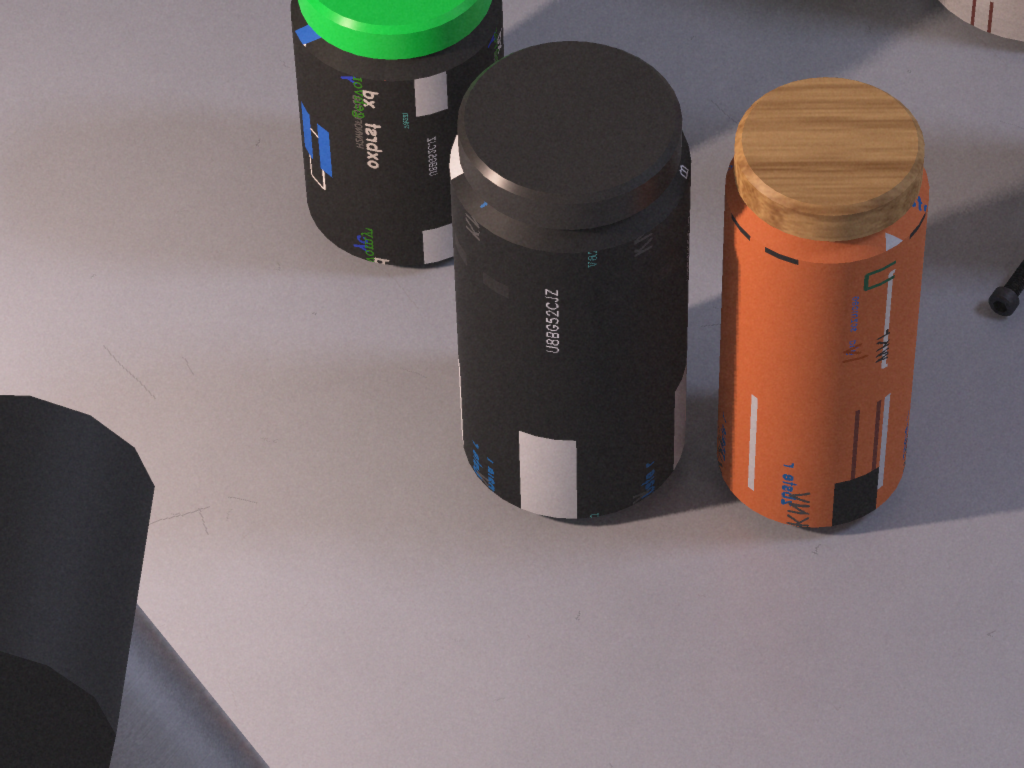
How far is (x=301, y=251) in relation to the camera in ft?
4.400

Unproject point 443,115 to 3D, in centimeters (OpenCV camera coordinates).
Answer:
(-2.2, -8.6, 127.8)

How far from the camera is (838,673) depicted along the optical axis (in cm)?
122.6

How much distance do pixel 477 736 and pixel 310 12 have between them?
0.772 ft

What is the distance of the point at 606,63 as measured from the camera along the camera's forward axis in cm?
118.3

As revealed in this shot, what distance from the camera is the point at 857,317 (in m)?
1.179

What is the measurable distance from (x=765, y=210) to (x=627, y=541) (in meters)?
0.148

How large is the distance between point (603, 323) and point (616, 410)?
0.042 m

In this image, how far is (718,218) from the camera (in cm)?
134.7

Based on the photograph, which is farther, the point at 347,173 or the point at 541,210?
the point at 347,173

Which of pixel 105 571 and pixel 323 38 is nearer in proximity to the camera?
pixel 105 571

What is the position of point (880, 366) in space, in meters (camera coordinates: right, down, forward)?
(0.111, -0.005, 1.203)

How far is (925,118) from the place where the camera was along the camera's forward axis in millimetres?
1375

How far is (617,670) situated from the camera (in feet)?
4.029

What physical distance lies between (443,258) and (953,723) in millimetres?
243

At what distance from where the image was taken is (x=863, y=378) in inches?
47.34

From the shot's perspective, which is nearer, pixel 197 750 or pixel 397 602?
pixel 197 750

